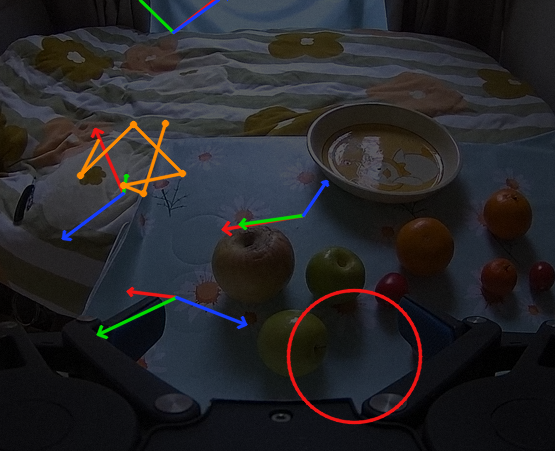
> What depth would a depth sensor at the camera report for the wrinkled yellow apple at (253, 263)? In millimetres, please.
298 mm.
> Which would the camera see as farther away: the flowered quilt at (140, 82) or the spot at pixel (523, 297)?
The flowered quilt at (140, 82).
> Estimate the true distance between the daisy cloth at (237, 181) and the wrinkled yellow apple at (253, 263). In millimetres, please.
186 mm.
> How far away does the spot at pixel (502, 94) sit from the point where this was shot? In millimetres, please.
928 mm.
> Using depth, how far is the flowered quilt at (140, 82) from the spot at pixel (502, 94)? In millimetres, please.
1186 mm.
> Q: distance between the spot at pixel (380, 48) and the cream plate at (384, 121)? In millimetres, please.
818 mm.
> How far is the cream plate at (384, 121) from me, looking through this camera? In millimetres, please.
510 mm.
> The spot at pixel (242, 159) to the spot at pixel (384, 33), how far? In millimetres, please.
1120 mm.
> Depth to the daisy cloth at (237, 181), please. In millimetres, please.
459 mm.
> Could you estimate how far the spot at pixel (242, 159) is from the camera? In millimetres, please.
488 mm.
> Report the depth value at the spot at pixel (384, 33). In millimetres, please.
1250 mm.
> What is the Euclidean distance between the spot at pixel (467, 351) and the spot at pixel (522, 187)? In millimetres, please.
459 mm.
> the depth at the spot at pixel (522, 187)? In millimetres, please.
421 mm.
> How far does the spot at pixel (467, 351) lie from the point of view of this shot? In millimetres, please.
78 mm.
